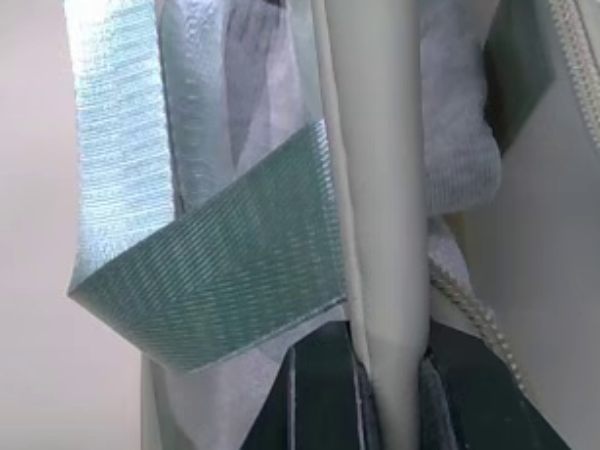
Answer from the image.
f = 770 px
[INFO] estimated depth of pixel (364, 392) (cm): 7.3
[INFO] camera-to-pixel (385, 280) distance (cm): 7.8
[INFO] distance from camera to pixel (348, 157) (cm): 8.3
